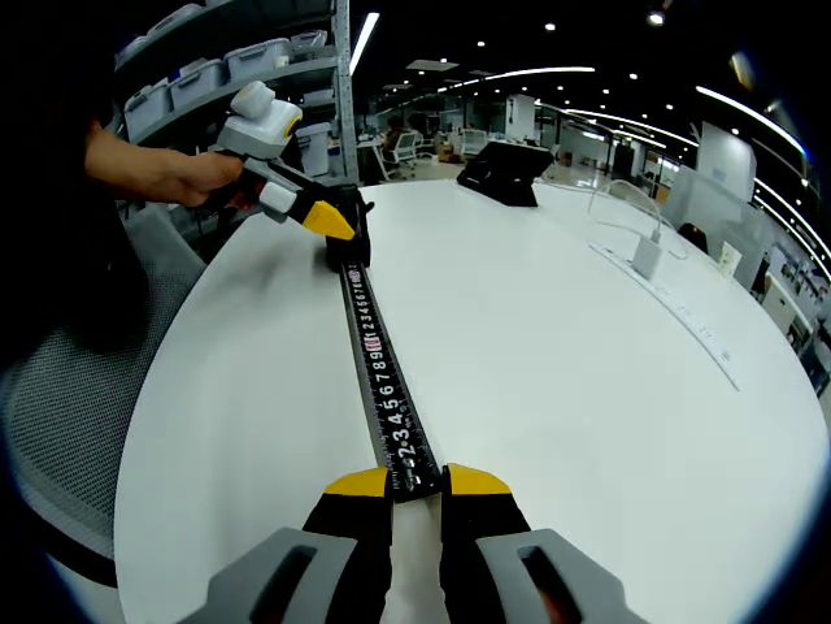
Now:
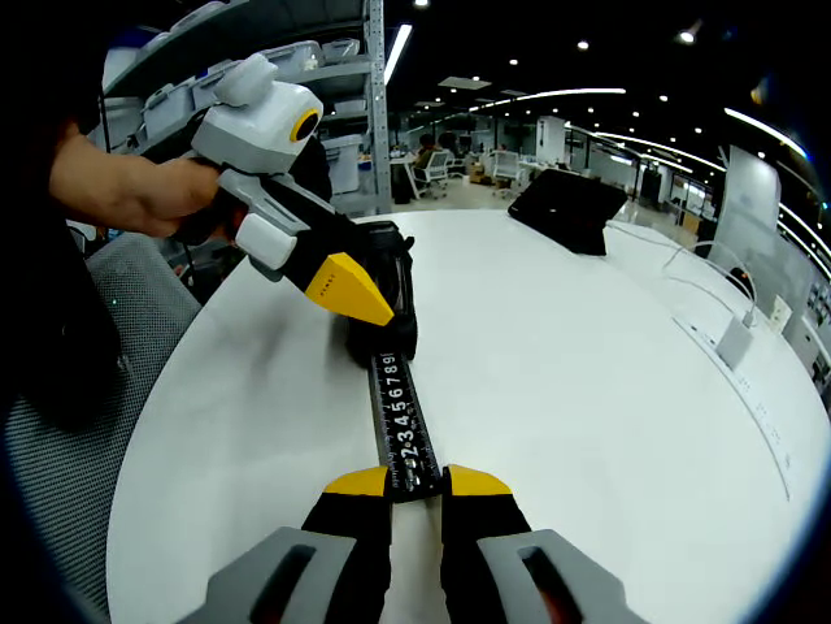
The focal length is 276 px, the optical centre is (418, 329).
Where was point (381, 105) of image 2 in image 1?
[347, 95]
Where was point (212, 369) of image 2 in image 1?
[224, 295]
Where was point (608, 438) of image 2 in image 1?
[504, 302]
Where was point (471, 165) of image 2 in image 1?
[440, 145]
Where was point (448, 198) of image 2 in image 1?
[417, 177]
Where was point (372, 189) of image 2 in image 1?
[341, 171]
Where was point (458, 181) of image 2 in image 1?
[428, 161]
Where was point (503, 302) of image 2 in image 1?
[435, 235]
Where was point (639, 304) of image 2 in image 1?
[556, 236]
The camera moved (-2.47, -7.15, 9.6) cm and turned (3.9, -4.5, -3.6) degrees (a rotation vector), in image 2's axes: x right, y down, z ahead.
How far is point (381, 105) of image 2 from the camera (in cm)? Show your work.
Same point in image 1: (347, 95)
Lens distortion: too large to triangulate
Depth by eye ≈ 70.4 cm
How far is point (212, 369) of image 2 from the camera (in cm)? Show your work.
Same point in image 1: (224, 295)
Lens distortion: too large to triangulate
Depth by eye ≈ 19.2 cm
